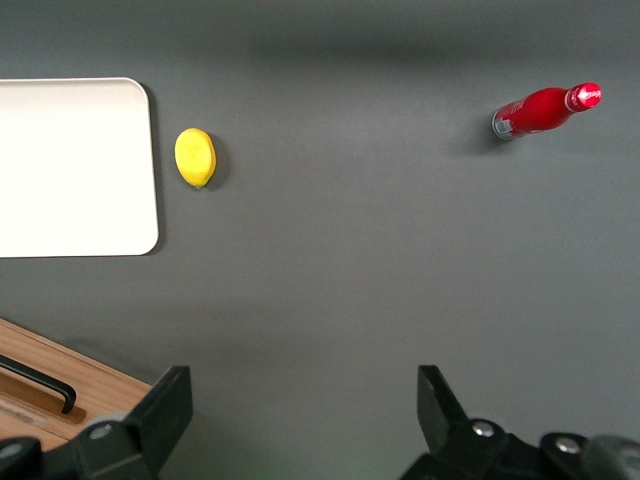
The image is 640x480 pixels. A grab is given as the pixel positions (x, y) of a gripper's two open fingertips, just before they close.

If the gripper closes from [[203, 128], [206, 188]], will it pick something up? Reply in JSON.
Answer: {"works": true}

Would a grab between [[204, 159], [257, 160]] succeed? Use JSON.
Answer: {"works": false, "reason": "finger_hits_object"}

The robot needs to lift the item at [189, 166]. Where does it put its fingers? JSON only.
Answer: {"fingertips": [[172, 162], [226, 155]]}

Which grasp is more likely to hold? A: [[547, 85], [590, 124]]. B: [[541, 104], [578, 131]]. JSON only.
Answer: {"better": "A", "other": "slips"}

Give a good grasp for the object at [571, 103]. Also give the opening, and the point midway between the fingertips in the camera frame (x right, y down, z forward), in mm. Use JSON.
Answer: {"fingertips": [[565, 84], [571, 120]], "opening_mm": 43, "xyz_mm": [294, -166, 459]}

